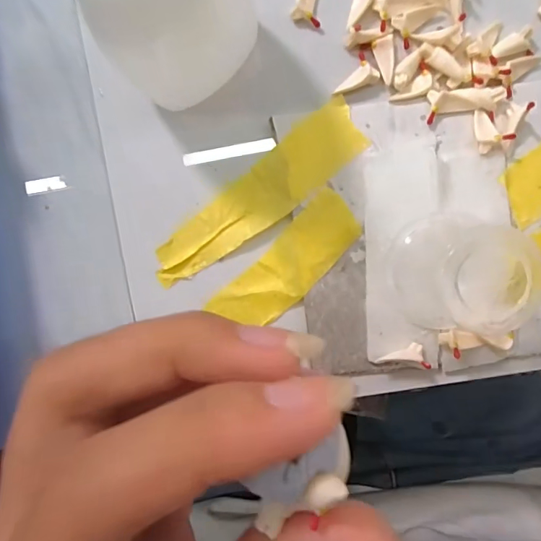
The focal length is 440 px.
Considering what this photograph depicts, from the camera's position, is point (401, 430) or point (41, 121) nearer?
point (41, 121)

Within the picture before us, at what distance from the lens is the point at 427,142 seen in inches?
5.77

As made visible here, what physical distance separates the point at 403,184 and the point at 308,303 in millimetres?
50

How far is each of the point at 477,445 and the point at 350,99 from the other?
27.6cm

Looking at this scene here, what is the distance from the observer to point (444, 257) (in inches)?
5.80

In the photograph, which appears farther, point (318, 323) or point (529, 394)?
point (529, 394)

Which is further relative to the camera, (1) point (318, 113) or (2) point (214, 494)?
(2) point (214, 494)

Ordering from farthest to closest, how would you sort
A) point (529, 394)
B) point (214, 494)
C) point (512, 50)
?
point (529, 394)
point (214, 494)
point (512, 50)

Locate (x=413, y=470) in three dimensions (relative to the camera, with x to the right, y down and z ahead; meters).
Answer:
(0.097, 0.136, 0.304)

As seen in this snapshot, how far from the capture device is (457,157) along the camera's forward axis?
0.480 feet

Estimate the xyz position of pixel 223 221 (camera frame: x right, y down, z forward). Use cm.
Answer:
(-1.6, -1.7, 15.2)

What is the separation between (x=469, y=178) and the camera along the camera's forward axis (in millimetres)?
145

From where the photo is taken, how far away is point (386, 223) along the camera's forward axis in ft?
0.482

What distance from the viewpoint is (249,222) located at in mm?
151

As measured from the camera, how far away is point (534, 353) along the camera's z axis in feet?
0.503

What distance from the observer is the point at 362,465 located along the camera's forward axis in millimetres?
309

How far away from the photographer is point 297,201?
0.148 metres

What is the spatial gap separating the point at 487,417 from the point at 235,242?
27.6 cm

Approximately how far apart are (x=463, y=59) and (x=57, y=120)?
13.7cm

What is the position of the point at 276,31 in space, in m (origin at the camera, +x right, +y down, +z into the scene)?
(0.002, -0.081, 0.149)

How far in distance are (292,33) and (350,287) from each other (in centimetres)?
8.8

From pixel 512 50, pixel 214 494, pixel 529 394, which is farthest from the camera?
pixel 529 394

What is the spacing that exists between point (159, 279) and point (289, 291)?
0.149 feet
